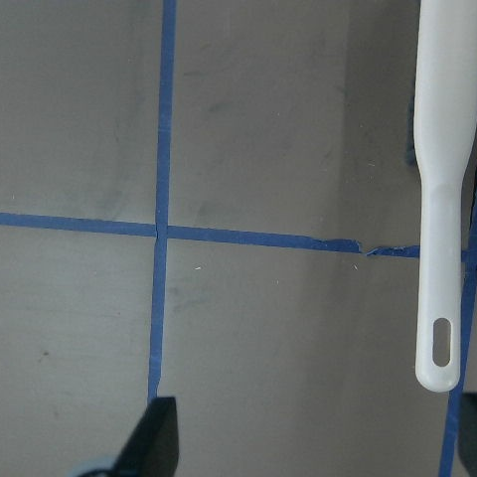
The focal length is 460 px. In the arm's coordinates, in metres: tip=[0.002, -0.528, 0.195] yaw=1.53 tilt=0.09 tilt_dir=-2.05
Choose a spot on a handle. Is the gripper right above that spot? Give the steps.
Handle: pixel (439, 283)
Going straight down, the gripper lands at: (319, 300)
Gap right in the image ~ 0.072 m
Gap up in the image ~ 0.025 m
Image right, in the arm's axes = (cos(yaw), sin(yaw)) = (cos(1.53), sin(1.53)) = (0.041, 0.999)
Image up, in the arm's axes = (-sin(yaw), cos(yaw)) = (-0.999, 0.041)
Move = gap right * image right + gap up * image up = 0.072 * (0.041, 0.999) + 0.025 * (-0.999, 0.041) = (-0.022, 0.073) m
New position = tip + move = (0.002, -0.528) + (-0.022, 0.073) = (-0.020, -0.455) m
Length of the move = sqrt((-0.022)**2 + 0.073**2) = 0.076 m
Lined up (within 0.02 m)? 0.076 >= 0.02, so no
